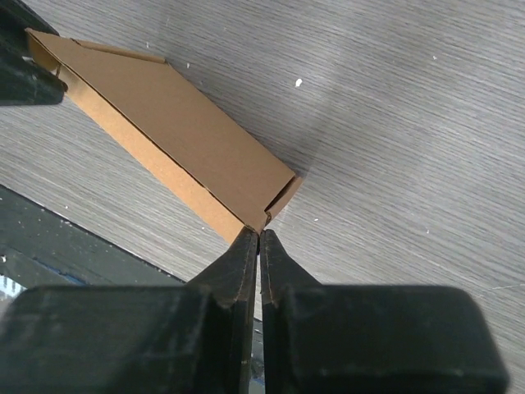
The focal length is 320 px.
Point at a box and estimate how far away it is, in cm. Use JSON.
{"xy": [235, 185], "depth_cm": 15.9}
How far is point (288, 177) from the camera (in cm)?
21.2
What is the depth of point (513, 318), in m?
0.221
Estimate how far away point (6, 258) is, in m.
0.333
